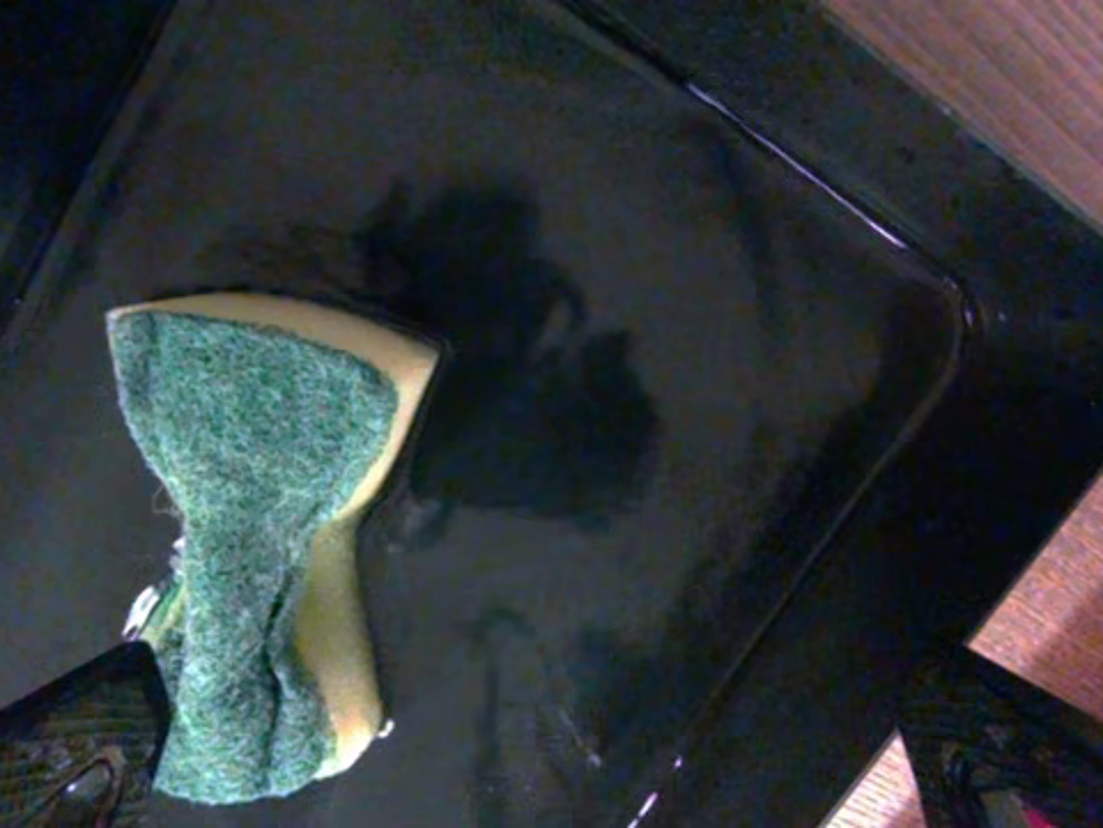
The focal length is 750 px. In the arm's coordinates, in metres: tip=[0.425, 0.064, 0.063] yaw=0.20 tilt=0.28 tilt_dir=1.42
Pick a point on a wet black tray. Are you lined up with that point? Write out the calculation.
Wet black tray: pixel (722, 346)
Spot straight below the gripper: (503, 507)
Error right in the picture ≈ 0.047 m
Error up in the picture ≈ 0.035 m
Picture right, in the arm's axes = (cos(yaw), sin(yaw)) = (cos(0.20), sin(0.20)) = (0.980, 0.199)
Picture up, in the arm's axes = (-sin(yaw), cos(yaw)) = (-0.199, 0.980)
Move = error right × picture right + error up × picture up = 0.047 × (0.980, 0.199) + 0.035 × (-0.199, 0.980) = (0.039, 0.044) m
New position = tip + move = (0.425, 0.064) + (0.039, 0.044) = (0.464, 0.108) m
Length of the move = √(0.039² + 0.044²) = 0.059 m
Lined up (within 0.02 m)? 0.059 ≥ 0.02, so no
